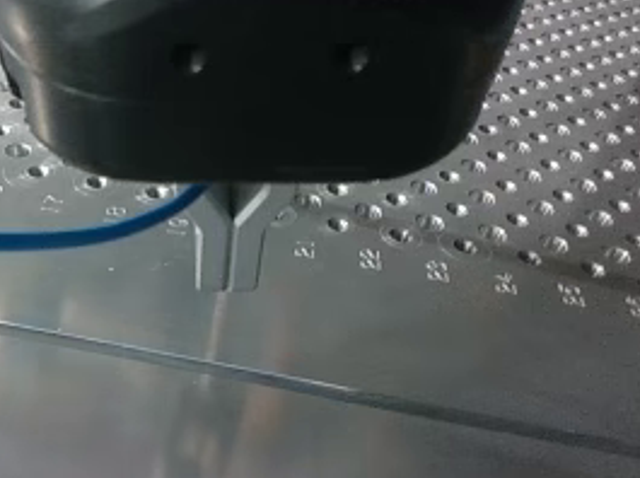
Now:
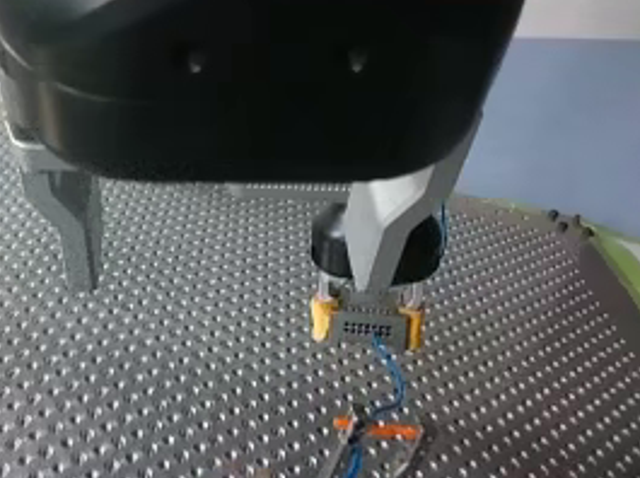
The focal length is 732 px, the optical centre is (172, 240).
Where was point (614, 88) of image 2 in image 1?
out of view
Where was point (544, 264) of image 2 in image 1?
out of view
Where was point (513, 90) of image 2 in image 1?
out of view
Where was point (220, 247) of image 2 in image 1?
out of view
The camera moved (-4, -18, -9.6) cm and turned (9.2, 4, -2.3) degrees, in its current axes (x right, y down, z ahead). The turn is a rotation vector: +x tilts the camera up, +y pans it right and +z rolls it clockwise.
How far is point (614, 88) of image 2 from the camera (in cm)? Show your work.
In image 1: out of view, so can't triangulate
Estimated depth ~ 99.3 cm
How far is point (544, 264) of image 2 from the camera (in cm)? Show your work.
In image 1: out of view, so can't triangulate
Estimated depth ~ 76.0 cm
